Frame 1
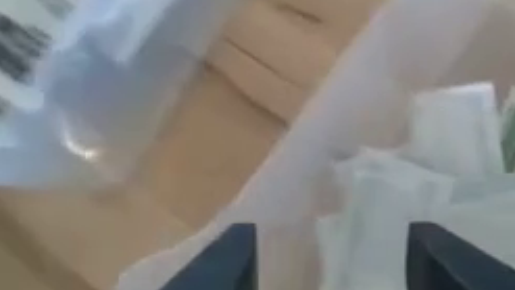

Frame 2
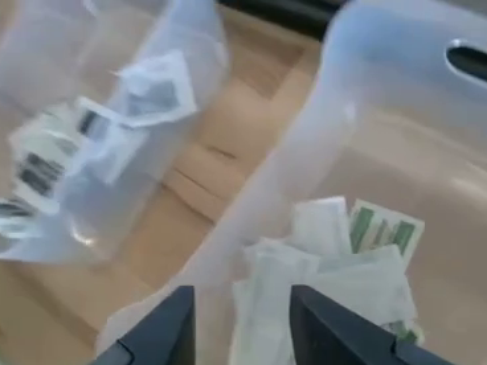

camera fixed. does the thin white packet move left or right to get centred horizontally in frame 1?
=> left
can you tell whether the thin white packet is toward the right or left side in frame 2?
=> right
